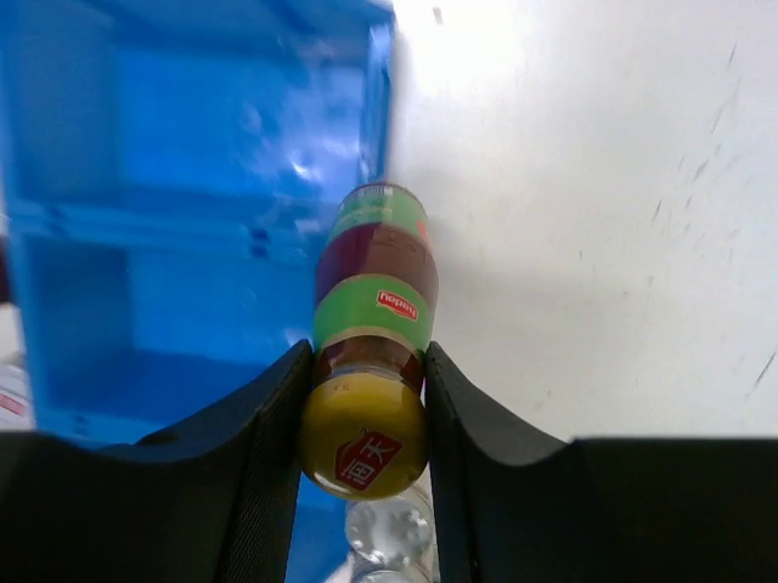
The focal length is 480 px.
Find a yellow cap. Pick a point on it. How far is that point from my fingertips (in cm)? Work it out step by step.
Where the fingertips would meet: pixel (369, 351), depth ≈ 14.9 cm
Yellow cap: pixel (362, 431), depth ≈ 10.9 cm
Forward = object depth - fingertip depth = 10.9 - 14.9 = -4.0 cm
Right of the fingertips ≈ 0.0 cm
Down from the fingertips ≈ 1.4 cm
Distance = √(forward² + right² + down²) = √((-4.0)² + 0.0² + 1.4²) = 4.2 cm
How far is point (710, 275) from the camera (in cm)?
39.1
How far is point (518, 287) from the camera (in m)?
0.41
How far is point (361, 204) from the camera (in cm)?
20.1
